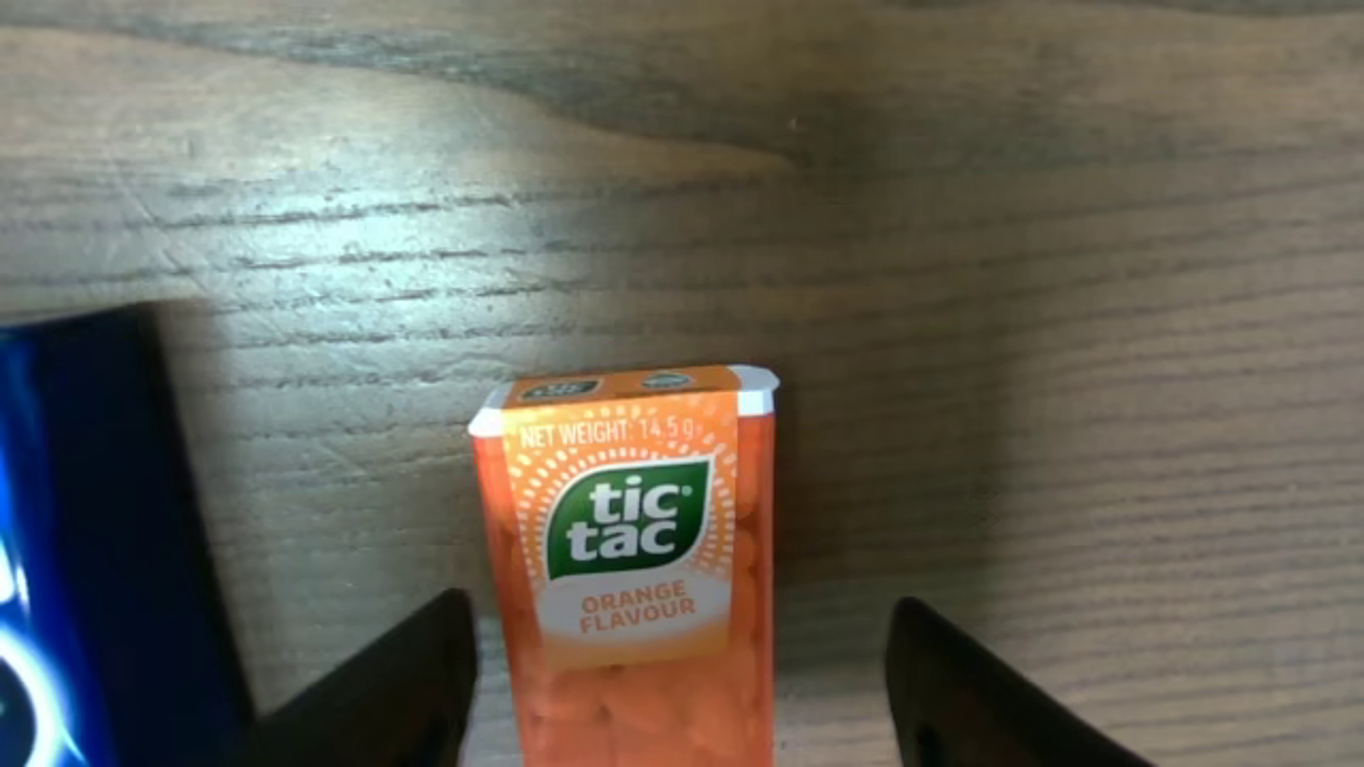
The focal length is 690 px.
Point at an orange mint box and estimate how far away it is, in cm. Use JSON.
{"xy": [623, 457], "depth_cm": 8.3}
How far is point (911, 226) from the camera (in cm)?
10.0
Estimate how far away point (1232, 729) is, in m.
0.132
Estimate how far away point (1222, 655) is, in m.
0.127
